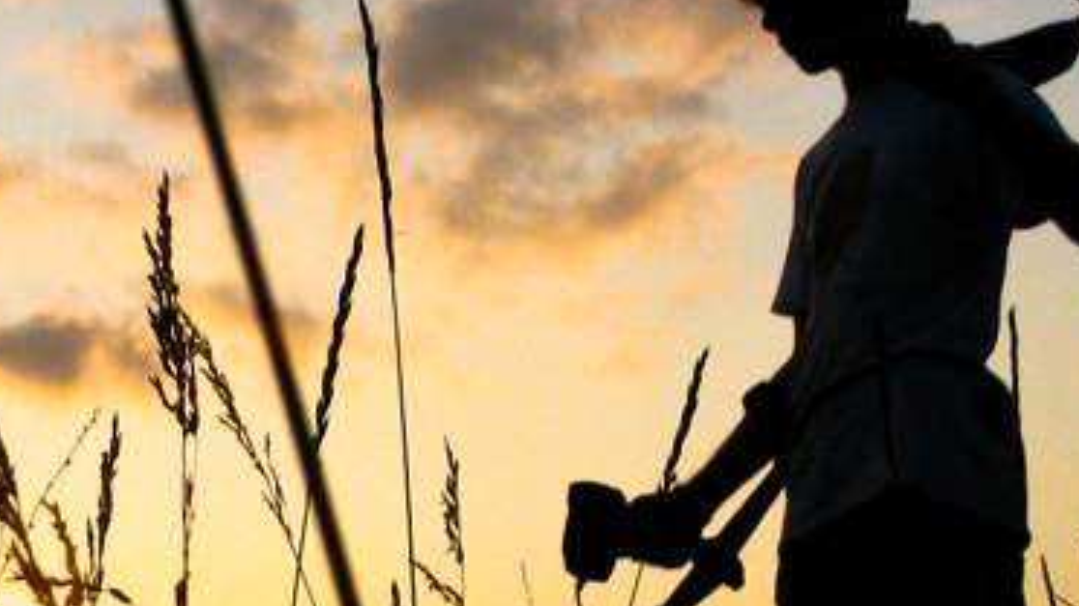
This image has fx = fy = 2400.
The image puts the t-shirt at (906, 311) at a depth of 3.1 metres.
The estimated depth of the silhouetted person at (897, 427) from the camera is 3.0 metres.
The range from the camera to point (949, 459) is 3.0 metres.
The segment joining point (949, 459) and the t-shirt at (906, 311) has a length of 0.2 metres.
